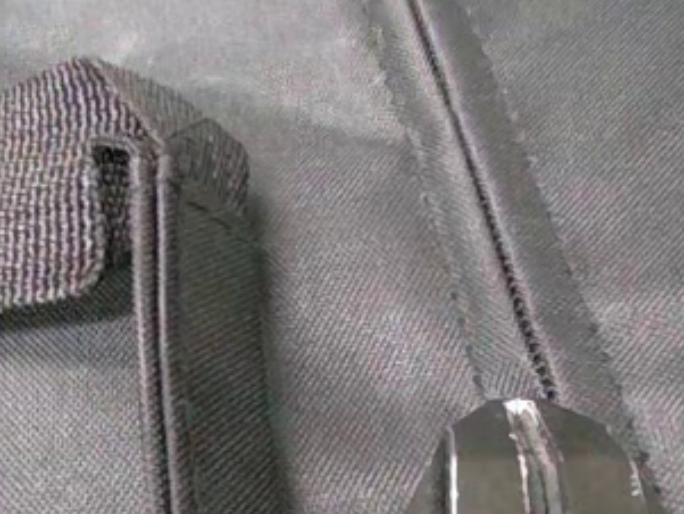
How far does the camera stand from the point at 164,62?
0.16 metres

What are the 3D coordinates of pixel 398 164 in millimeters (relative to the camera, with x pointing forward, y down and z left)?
(129, -13, -8)

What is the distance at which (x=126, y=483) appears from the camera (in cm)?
10.1

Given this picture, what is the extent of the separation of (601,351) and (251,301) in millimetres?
46

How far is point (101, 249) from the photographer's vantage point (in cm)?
11.5

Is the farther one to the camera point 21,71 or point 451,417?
point 21,71

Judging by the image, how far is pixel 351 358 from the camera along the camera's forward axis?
4.42 inches

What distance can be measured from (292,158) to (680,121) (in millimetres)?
56

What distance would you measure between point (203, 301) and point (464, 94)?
0.05 m

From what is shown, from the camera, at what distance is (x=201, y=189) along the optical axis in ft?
0.40

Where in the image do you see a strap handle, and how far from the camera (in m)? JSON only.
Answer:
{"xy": [10, 217], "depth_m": 0.125}

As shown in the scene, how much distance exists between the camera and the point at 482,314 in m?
0.11

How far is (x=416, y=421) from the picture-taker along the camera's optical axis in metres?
0.10

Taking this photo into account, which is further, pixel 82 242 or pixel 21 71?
pixel 21 71

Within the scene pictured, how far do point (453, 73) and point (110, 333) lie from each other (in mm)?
60

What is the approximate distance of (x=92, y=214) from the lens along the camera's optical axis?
11.7cm

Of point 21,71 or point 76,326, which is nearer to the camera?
point 76,326

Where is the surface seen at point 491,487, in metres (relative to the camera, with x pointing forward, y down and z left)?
(0.073, 0.019, -0.013)
